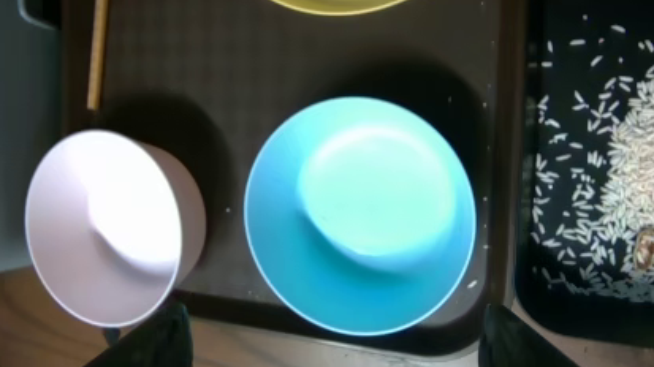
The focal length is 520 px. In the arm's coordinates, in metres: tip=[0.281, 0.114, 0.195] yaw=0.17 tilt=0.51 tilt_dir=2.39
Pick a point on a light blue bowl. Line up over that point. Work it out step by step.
Light blue bowl: at (360, 200)
Spot straight below the gripper: (446, 215)
Offset right in the image ≈ -0.050 m
Offset up in the image ≈ 0.006 m
Image right, in the arm's axes = (cos(yaw), sin(yaw)) = (cos(0.17), sin(0.17)) = (0.986, 0.169)
Image up, in the arm's axes = (-sin(yaw), cos(yaw)) = (-0.169, 0.986)
Move = offset right * image right + offset up * image up = -0.050 * (0.986, 0.169) + 0.006 * (-0.169, 0.986) = (-0.050, -0.003) m
Target = tip + move = (0.281, 0.114) + (-0.050, -0.003) = (0.231, 0.111) m
Length of the move = sqrt((-0.050)^2 + (-0.003)^2) = 0.050 m
Lined up already (within 0.02 m)? 0.050 >= 0.02, so no
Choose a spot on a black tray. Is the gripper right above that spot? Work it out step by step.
Black tray: at (224, 60)
Spot straight below the gripper: (446, 215)
Offset right in the image ≈ -0.141 m
Offset up in the image ≈ 0.091 m
Image right, in the arm's axes = (cos(yaw), sin(yaw)) = (cos(0.17), sin(0.17)) = (0.986, 0.169)
Image up, in the arm's axes = (-sin(yaw), cos(yaw)) = (-0.169, 0.986)
Move = offset right * image right + offset up * image up = -0.141 * (0.986, 0.169) + 0.091 * (-0.169, 0.986) = (-0.154, 0.066) m
Target = tip + move = (0.281, 0.114) + (-0.154, 0.066) = (0.127, 0.180) m
Length of the move = sqrt((-0.154)^2 + 0.066^2) = 0.168 m
Lined up (within 0.02 m)? 0.168 >= 0.02, so no
